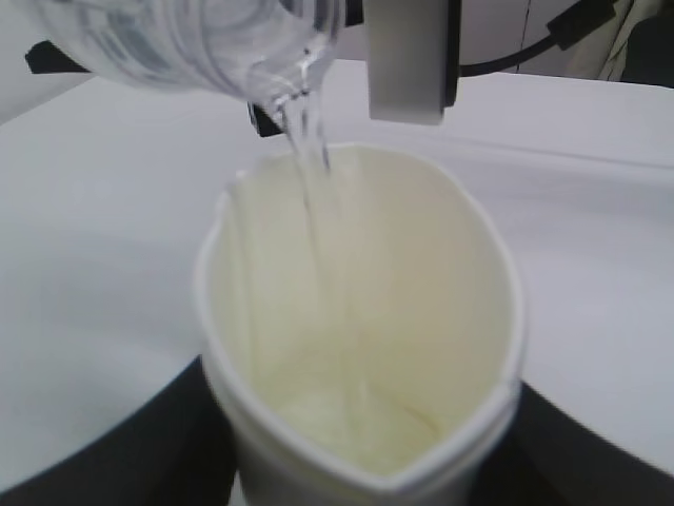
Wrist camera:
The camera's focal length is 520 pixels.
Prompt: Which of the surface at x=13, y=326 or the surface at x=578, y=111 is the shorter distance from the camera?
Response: the surface at x=13, y=326

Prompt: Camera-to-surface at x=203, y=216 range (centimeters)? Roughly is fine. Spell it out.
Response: thirty-five centimetres

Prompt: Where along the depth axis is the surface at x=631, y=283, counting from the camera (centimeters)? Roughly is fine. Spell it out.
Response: twenty-nine centimetres

